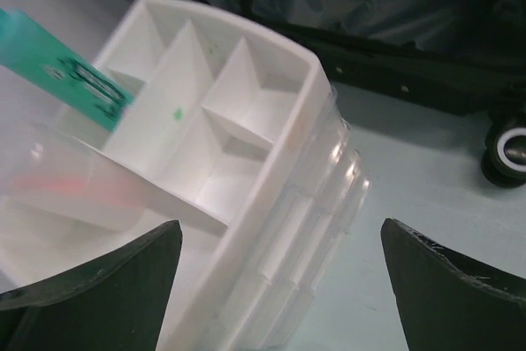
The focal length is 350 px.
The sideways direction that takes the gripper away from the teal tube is right.
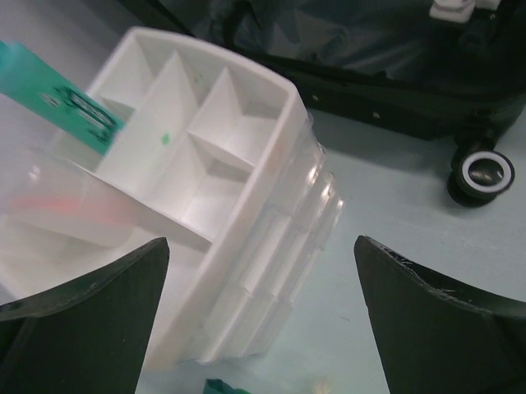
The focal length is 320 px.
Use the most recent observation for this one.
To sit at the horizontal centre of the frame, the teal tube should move right.
